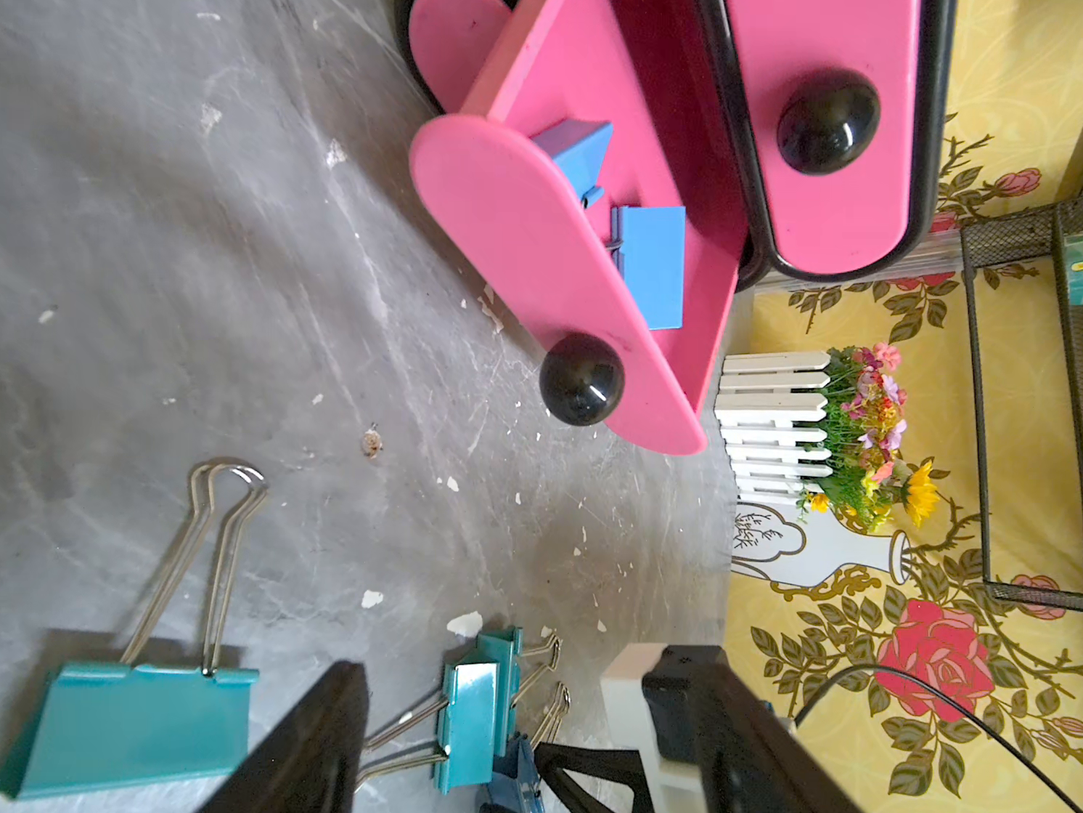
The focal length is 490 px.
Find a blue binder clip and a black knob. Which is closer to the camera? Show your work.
Blue binder clip: at (128, 725), depth ≈ 12.2 cm
Black knob: at (830, 120), depth ≈ 16.2 cm
Compare the depths: 12.2 < 16.2
Answer: blue binder clip
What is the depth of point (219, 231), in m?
0.151
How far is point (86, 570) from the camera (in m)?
0.126
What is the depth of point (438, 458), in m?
0.228
